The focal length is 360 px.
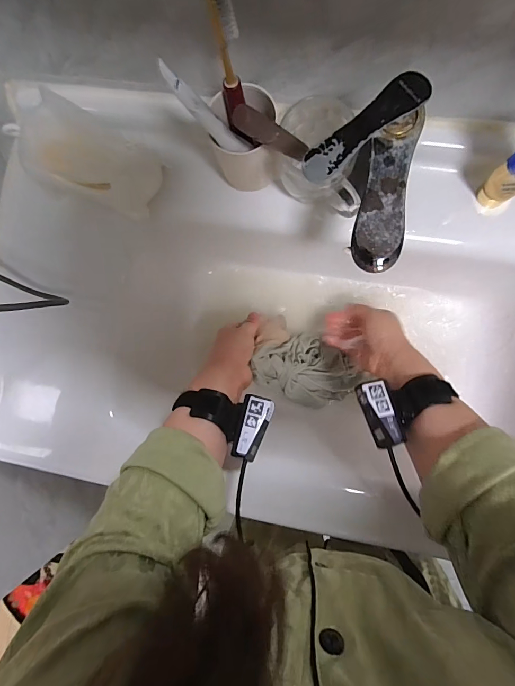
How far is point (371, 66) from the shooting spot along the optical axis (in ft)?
1.089

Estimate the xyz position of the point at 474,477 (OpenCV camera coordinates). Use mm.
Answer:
(187, 115, 308)

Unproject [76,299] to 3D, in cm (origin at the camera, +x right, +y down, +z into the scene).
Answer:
(-23.7, -5.6, 46.8)

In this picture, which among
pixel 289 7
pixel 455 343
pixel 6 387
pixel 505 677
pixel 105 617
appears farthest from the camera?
pixel 455 343

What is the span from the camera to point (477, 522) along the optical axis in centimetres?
30.1

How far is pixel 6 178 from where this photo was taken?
45.4 cm

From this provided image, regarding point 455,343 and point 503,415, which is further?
point 455,343

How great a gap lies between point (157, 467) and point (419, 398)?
273 millimetres

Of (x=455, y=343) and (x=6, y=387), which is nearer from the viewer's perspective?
(x=6, y=387)

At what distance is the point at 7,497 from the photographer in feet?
1.886

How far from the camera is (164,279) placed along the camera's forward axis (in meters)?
0.513

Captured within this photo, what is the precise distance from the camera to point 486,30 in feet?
0.943

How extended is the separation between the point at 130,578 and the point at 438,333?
0.508 m

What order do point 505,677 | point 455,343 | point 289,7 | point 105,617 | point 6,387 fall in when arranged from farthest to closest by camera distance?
point 455,343 → point 6,387 → point 289,7 → point 105,617 → point 505,677

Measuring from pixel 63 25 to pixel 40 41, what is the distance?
0.038 meters

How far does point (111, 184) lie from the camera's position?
0.429 metres

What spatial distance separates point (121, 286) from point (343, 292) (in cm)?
32.5

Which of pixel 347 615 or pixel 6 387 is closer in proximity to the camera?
pixel 347 615

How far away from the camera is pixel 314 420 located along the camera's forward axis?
551 millimetres

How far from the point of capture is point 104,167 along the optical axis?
16.38 inches

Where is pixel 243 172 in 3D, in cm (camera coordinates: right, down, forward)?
(-1.6, -19.9, 41.9)

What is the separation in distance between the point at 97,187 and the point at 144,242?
3.16 inches

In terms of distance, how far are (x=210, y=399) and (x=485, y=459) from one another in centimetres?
26.7
